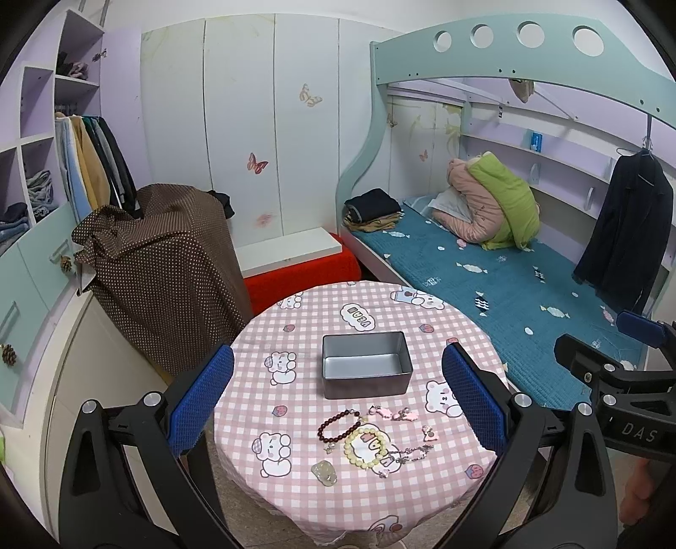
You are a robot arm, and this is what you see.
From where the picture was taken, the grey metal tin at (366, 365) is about 0.462m away.
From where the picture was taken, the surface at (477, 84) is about 1.432m away.
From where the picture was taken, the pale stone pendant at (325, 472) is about 0.293m away.
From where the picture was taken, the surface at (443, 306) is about 0.587m away.
